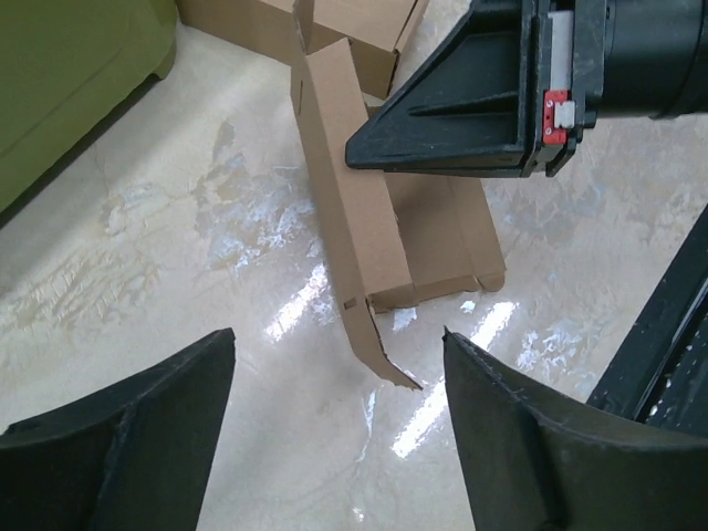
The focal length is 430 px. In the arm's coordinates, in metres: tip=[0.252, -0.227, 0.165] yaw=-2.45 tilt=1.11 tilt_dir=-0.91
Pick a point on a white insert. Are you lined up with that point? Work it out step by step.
White insert: at (560, 34)
Spot straight below the gripper: (333, 364)
Error right in the image ≈ 0.078 m
Error up in the image ≈ 0.107 m
Image right, in the arm's axes = (cos(yaw), sin(yaw)) = (cos(-2.45), sin(-2.45)) = (-0.770, -0.638)
Image up, in the arm's axes = (-sin(yaw), cos(yaw)) = (0.638, -0.770)
Move = error right × image right + error up × image up = 0.078 × (-0.770, -0.638) + 0.107 × (0.638, -0.770) = (0.008, -0.132) m
Target = tip + move = (0.252, -0.227) + (0.008, -0.132) = (0.260, -0.359) m
Distance to move = √(0.008² + (-0.132)²) = 0.132 m
Lined up (within 0.02 m)? 0.132 ≥ 0.02, so no
